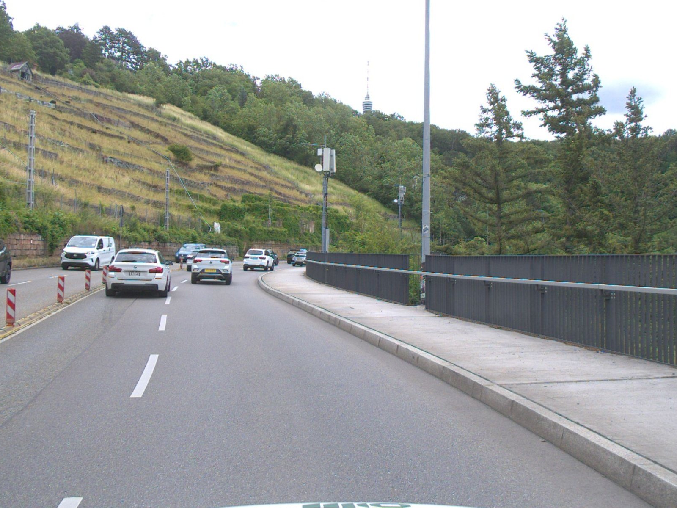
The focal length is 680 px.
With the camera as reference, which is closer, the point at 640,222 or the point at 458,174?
the point at 640,222

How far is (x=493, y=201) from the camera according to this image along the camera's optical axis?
31.5 meters

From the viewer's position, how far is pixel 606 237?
21527mm

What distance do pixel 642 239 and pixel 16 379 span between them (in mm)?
19033

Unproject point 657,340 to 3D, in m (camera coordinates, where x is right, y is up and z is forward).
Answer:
(4.03, -1.04, 8.75)

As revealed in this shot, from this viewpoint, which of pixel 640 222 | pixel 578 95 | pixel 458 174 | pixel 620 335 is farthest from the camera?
pixel 458 174

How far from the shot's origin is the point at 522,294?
12.3 metres

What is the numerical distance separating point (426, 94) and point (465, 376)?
37.2 feet

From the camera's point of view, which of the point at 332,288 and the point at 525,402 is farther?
the point at 332,288

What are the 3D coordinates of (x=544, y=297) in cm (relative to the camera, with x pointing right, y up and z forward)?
(345, -69, 1154)

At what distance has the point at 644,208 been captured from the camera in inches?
653

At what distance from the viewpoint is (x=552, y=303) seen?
11330mm

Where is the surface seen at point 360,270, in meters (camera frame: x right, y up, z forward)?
(0.75, -0.53, 23.29)

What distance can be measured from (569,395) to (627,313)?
3226 mm

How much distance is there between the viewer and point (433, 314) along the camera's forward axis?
611 inches

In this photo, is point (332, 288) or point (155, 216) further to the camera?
point (155, 216)

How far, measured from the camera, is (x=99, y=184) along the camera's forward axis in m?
69.7

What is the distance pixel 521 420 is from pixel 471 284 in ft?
27.0

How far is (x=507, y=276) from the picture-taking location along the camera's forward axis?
41.2 ft

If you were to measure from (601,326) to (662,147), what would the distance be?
9.52 m

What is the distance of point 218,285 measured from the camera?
96.3ft

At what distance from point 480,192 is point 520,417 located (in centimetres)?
2521

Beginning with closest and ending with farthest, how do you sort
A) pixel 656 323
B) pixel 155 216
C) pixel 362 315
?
1. pixel 656 323
2. pixel 362 315
3. pixel 155 216
